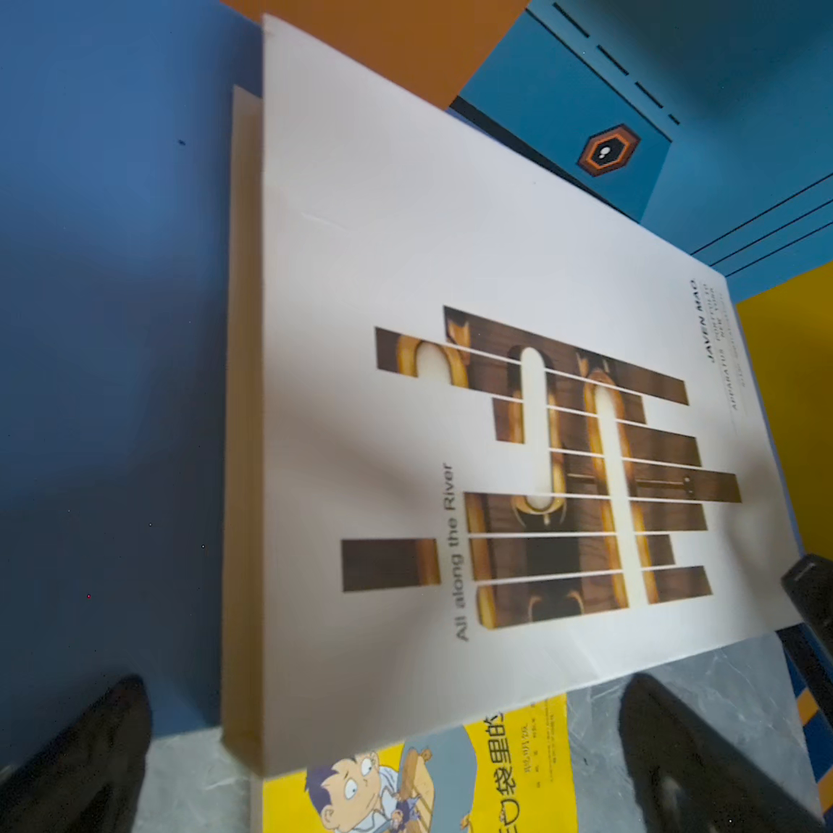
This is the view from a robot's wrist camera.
the book at [508, 517] sideways correction:
4 centimetres to the right.
TCP to the book at [508, 517] along tool axis:
5 centimetres.
